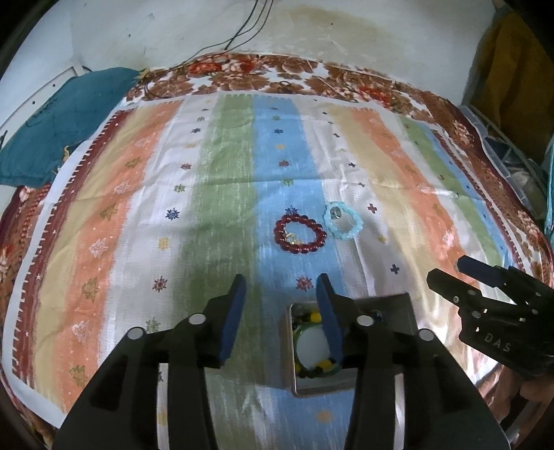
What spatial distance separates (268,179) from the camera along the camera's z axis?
0.364 metres

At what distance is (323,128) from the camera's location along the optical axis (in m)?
0.483

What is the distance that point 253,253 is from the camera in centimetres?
28.3

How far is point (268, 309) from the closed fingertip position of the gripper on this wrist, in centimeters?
12.8

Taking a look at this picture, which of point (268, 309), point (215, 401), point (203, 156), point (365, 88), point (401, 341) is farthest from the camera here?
point (365, 88)

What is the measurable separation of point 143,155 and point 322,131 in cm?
41.5

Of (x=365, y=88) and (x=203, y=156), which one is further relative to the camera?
(x=365, y=88)

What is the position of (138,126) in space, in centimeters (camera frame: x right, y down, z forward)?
(-38.4, -27.5, 43.3)

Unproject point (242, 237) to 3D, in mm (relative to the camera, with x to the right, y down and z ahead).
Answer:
(-53, 12, 295)

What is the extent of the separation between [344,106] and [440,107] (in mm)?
634

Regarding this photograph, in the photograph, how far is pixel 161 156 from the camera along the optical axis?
369 mm

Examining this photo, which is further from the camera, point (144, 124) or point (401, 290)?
point (144, 124)

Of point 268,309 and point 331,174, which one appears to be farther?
point 331,174

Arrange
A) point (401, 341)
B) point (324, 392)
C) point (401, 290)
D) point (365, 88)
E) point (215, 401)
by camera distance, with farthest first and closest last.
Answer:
point (365, 88)
point (401, 290)
point (215, 401)
point (324, 392)
point (401, 341)

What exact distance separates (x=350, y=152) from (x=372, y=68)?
705 mm

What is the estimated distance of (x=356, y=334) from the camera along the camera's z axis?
0.073 metres

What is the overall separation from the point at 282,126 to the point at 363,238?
32.2 centimetres

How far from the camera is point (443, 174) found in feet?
1.570

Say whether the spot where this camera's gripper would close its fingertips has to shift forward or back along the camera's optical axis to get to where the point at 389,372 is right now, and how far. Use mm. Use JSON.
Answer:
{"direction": "back", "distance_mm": 81}

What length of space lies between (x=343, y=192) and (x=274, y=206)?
0.127 metres

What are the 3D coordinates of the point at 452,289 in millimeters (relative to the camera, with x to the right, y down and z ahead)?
(124, 44, 112)

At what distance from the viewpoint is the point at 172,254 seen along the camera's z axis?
0.260 metres

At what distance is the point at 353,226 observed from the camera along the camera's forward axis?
0.323m

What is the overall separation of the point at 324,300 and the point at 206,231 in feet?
0.755

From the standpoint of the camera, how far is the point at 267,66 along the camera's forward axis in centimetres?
67.0

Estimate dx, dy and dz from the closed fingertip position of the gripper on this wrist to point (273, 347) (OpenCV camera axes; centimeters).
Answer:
(-0.8, 10.0, 8.5)

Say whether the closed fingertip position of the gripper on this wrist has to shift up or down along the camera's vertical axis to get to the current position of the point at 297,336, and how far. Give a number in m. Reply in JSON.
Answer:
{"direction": "down", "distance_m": 0.090}
